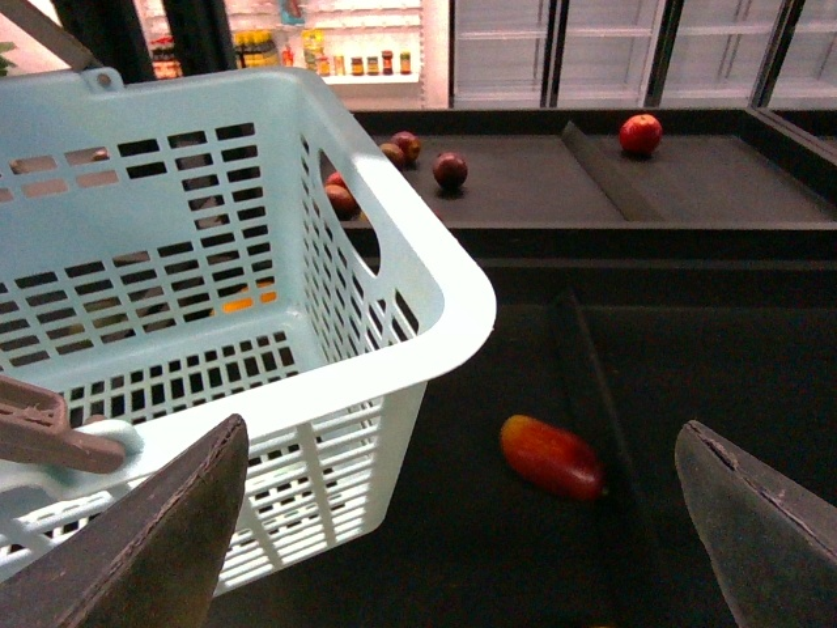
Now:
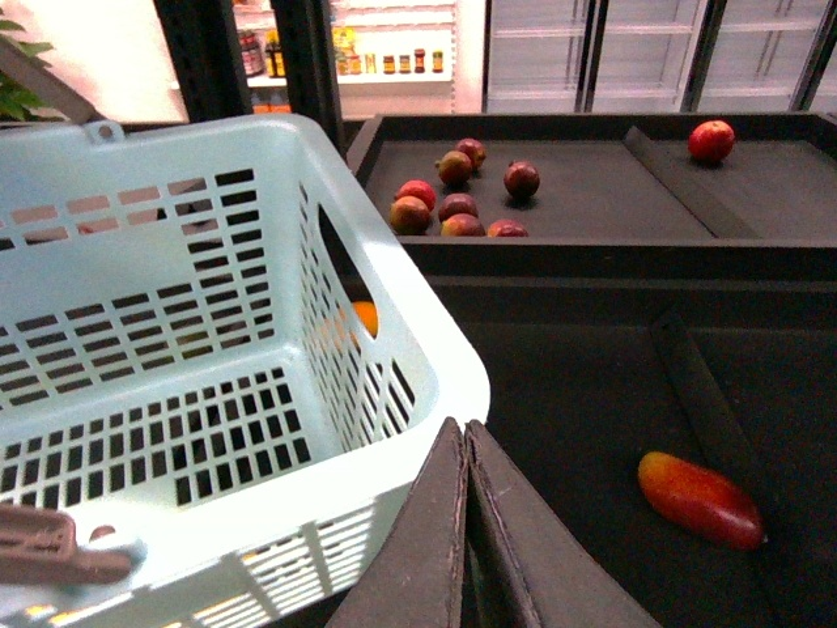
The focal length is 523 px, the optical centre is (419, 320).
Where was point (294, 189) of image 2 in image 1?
[295, 142]
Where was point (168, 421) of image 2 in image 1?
[169, 383]
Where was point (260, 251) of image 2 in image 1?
[262, 210]
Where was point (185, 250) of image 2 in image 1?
[185, 207]
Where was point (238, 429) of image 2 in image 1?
[240, 389]
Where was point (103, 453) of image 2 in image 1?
[105, 413]
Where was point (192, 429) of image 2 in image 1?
[194, 390]
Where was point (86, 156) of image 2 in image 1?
[85, 105]
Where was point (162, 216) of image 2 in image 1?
[163, 170]
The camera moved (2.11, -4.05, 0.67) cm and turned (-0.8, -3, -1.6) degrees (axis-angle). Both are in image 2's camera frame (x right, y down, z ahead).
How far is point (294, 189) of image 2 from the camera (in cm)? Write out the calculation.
In image 1: (295, 142)
Lens distortion: small
With the camera's turn undone = (295, 142) rotated by (0.8, 3, 1.6) degrees = (328, 133)
Shift in y = 133 - 189 = -56 px
Pixels from centre = 133 - 320 = -187 px
Depth = (focal length * move down - pixels from centre * move ahead) / shift = (523 * (-4.05) - (-187) * 0.67) / (-56) = (-2118.15 - (-125.29)) / (-56) = -1992.86 / (-56) = 35.6 cm
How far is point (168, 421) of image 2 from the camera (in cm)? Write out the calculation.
In image 1: (169, 383)
Lens distortion: small
With the camera's turn undone = (169, 383) rotated by (0.8, 3, 1.6) degrees = (201, 368)
Shift in y = 368 - 421 = -53 px
Pixels from centre = 368 - 320 = 48 px
Depth = (focal length * move down - pixels from centre * move ahead) / shift = (523 * (-4.05) - 48 * 0.67) / (-53) = (-2118.15 - 32.16) / (-53) = -2150.31 / (-53) = 40.6 cm
